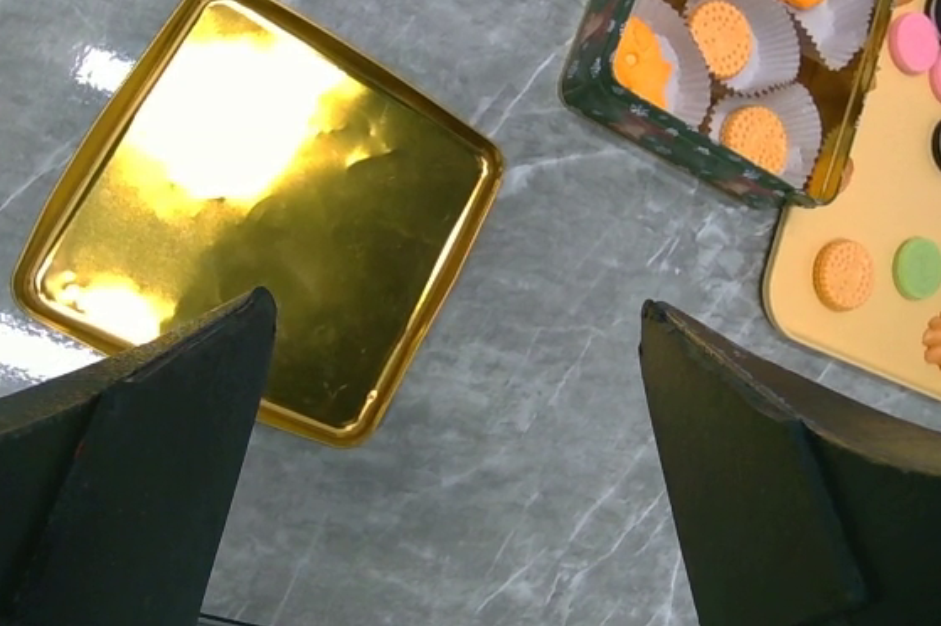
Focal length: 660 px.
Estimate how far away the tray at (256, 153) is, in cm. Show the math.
True size ≈ 18.3 cm
Edges: (93, 126), (438, 309)
Size in the image = √((438 − 93)² + (309 − 126)²) = 391 px
Distance from the camera = focal length × true size ÷ size in the image = 660 × 18.3 ÷ 391 = 30.9 cm
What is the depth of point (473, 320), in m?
0.360
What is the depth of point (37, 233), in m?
0.283
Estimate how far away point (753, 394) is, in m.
0.090
